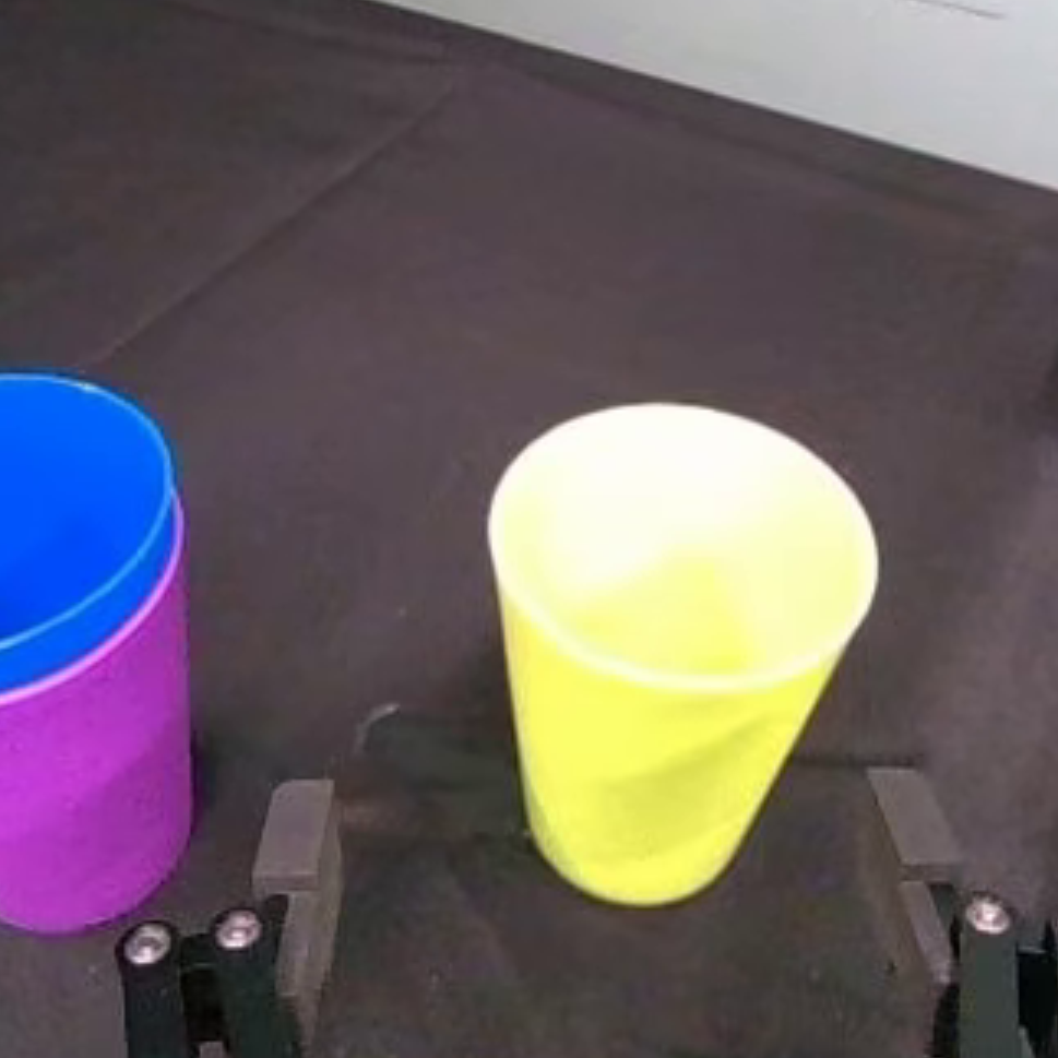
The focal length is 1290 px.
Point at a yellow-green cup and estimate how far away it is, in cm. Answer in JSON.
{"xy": [682, 558], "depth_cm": 24.8}
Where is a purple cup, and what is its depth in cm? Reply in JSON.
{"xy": [50, 787], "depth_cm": 20.3}
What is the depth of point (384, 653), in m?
0.296
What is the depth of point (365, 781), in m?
0.269
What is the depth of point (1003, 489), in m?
0.343
